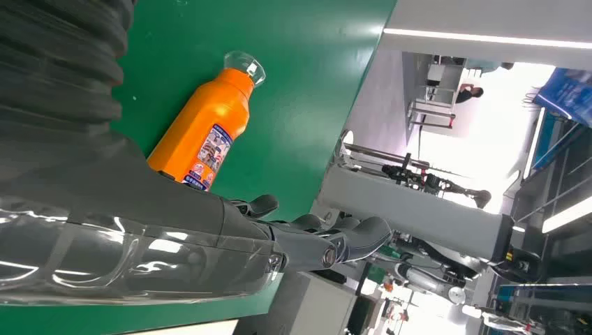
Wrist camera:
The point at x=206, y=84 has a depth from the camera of 39.1 centimeters.
